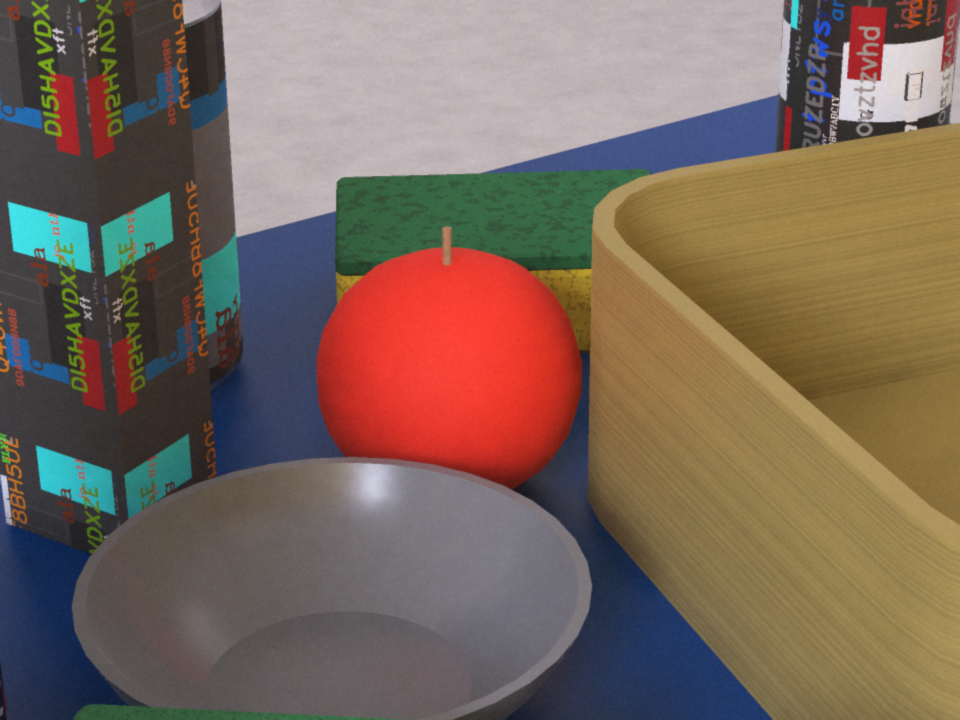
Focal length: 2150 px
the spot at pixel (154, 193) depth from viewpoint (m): 0.534
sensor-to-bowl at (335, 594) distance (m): 0.542
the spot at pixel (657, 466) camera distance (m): 0.541
